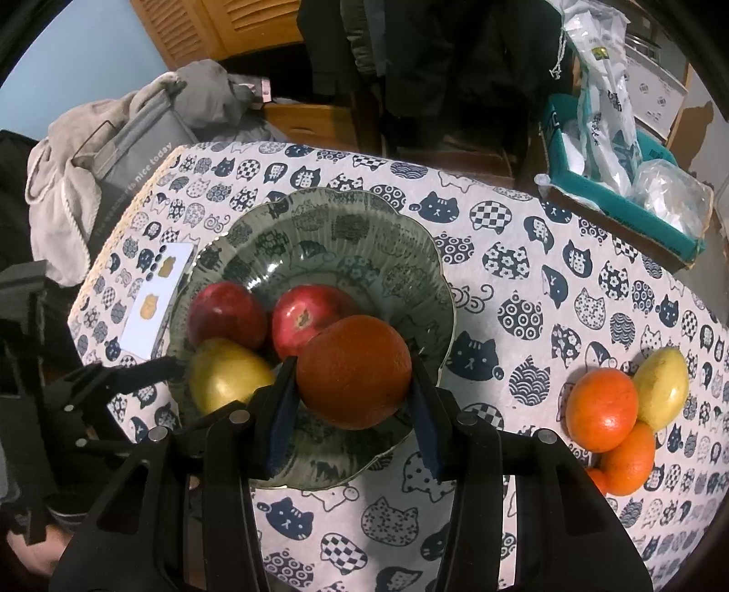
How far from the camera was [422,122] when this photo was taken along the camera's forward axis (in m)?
0.587

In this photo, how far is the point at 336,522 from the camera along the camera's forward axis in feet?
0.513

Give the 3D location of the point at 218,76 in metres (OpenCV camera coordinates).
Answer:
(-0.354, -0.575, 0.509)

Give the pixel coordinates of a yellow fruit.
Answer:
[661, 386]

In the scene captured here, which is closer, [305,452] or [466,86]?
[305,452]

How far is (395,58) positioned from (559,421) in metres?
0.501

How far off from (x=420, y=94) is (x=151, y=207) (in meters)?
0.481

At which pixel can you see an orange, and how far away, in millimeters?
[352,371], 92 millimeters

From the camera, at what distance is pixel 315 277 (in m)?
0.263

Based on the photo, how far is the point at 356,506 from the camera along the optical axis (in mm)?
158

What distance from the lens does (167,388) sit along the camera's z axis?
23.6 cm

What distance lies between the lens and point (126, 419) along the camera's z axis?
8.55 inches

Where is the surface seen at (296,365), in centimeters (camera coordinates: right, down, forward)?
(-2.2, 2.8, 10.7)

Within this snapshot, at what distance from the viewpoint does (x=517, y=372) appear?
17.3 centimetres

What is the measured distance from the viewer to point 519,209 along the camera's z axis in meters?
0.217

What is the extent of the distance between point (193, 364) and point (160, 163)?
465mm

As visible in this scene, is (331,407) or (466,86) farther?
(466,86)

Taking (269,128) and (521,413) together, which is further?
(269,128)

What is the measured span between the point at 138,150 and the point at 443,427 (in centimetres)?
59.1

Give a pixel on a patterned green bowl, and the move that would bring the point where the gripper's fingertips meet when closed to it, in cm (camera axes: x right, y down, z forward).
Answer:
[409, 255], offset (4.4, -6.8, 9.1)
